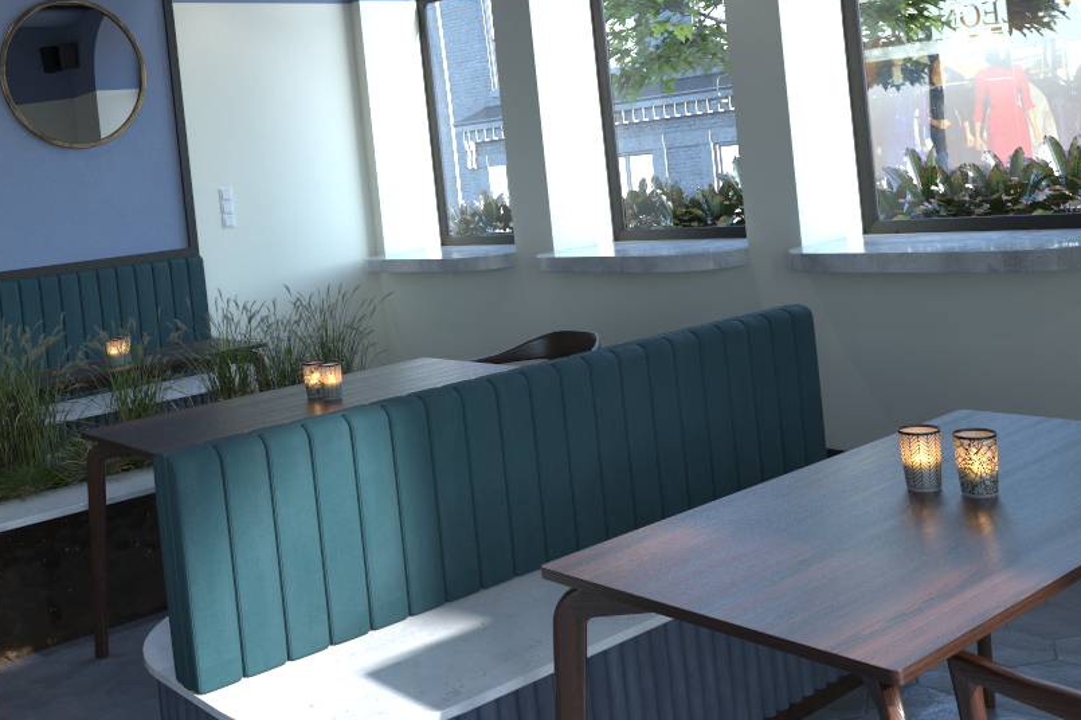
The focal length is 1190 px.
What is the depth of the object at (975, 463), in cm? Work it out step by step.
Edge pixels: (973, 428), (980, 498)
Physical size ≈ 13.6 cm
Apparent size = √((980 − 973)² + (498 − 428)²) = 70 px
Depth = focal length × physical size ÷ apparent size = 1190 × 13.6 ÷ 70 = 231.2 cm
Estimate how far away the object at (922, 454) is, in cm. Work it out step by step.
Edge pixels: (919, 424), (923, 493)
Physical size ≈ 13.6 cm
Apparent size = √((923 − 919)² + (493 − 424)²) = 69 px
Depth = focal length × physical size ÷ apparent size = 1190 × 13.6 ÷ 69 = 234.6 cm
